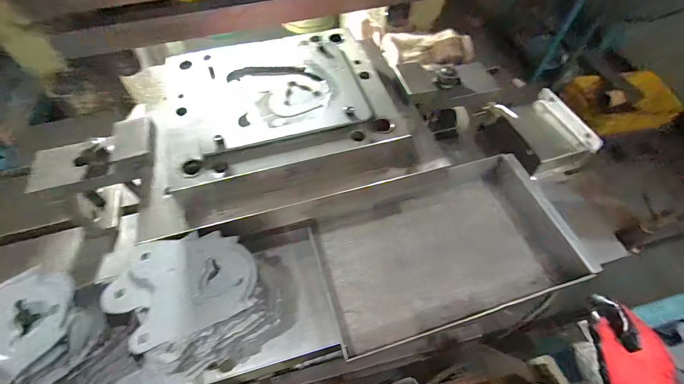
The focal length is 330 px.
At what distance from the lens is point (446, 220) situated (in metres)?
0.619

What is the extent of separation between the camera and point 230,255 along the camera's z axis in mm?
409

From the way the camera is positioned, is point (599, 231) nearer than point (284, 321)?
No

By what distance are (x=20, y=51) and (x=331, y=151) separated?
2.279 ft

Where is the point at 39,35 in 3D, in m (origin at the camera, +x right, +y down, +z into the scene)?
(-0.619, -0.320, 0.683)

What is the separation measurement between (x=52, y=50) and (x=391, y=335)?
34.69 inches

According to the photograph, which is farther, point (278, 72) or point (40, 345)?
point (278, 72)

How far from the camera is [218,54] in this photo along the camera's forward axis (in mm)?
554

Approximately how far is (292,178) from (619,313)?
0.444 meters

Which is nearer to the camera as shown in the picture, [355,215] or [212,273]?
[212,273]

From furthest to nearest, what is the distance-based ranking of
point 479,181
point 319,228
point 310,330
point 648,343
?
point 479,181 > point 319,228 > point 310,330 > point 648,343

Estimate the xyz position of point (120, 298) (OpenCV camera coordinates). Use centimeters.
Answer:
(-25.8, 12.4, 38.9)

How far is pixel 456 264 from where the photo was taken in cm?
57.7

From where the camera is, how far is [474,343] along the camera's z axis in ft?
2.187

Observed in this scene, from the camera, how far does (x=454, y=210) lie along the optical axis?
627 mm

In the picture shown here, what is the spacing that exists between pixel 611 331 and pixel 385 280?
29.1cm

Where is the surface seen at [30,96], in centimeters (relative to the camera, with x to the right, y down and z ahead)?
(-64.2, -19.7, 68.8)

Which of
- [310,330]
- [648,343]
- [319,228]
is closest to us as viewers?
[648,343]

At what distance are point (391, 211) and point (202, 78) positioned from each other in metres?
0.388

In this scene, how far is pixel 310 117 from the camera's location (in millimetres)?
480

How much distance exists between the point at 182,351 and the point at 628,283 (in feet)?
4.236

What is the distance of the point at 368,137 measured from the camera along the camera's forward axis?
46.0cm

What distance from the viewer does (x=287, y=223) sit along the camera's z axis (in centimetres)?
51.1
